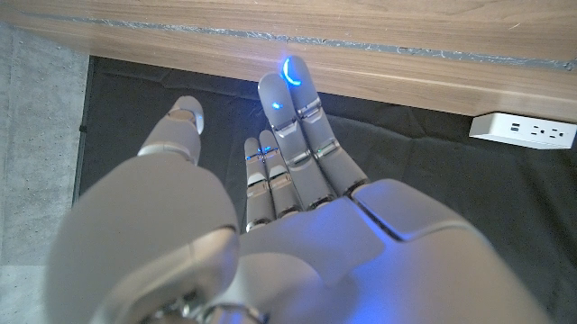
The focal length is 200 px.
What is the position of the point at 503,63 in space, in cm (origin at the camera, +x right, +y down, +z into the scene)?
(28.5, -12.4, 26.2)

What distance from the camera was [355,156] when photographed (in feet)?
1.776

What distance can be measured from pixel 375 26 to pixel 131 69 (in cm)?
84.0

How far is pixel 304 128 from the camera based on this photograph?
0.389ft

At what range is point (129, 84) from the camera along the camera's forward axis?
73.6cm

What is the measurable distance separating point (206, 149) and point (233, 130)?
0.111 meters

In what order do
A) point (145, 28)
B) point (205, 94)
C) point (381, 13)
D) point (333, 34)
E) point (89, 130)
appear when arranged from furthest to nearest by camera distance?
1. point (89, 130)
2. point (205, 94)
3. point (145, 28)
4. point (333, 34)
5. point (381, 13)

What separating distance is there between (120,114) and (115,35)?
0.356 meters

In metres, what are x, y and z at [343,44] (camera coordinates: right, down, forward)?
(0.088, -0.169, 0.302)

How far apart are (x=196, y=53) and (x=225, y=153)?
0.257 metres

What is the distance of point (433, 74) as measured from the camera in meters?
0.328

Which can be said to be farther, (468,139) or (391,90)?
(468,139)

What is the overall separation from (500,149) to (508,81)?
0.262 m

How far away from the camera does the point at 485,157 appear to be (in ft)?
1.581

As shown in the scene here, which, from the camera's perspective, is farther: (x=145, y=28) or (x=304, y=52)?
(x=145, y=28)

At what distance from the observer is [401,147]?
51.8 cm

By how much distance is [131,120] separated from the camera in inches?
29.15

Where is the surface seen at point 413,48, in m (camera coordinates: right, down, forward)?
(0.175, -0.148, 0.272)

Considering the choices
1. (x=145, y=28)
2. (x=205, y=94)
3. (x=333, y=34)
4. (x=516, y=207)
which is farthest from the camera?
(x=205, y=94)

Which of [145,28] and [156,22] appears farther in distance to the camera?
[145,28]

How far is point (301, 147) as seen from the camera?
0.116 meters

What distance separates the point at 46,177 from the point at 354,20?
1126mm

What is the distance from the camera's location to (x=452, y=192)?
49.2 cm
